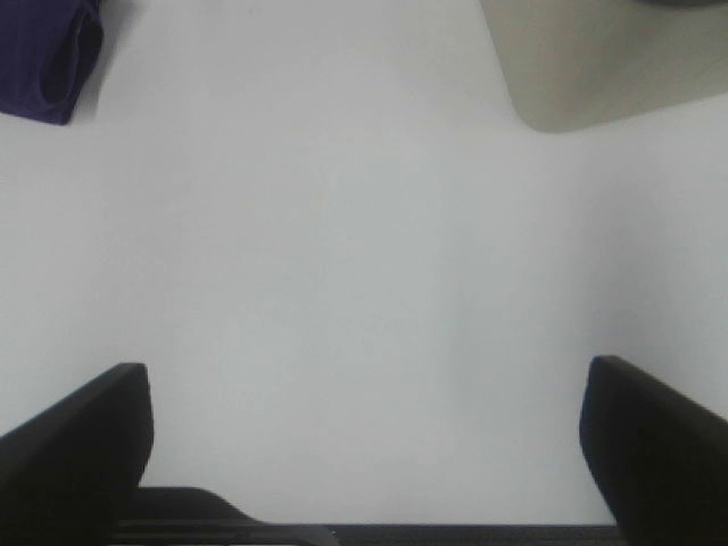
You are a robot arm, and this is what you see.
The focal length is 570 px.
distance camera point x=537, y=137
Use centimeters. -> Looks like 43.9 centimeters.
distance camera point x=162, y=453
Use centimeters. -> It's 42.9 centimeters away.
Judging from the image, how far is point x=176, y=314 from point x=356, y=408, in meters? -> That's roughly 0.157 meters.
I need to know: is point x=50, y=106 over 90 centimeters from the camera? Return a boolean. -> False
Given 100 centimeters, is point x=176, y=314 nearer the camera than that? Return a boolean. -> True
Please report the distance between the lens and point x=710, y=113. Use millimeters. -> Maybe 432 millimeters.
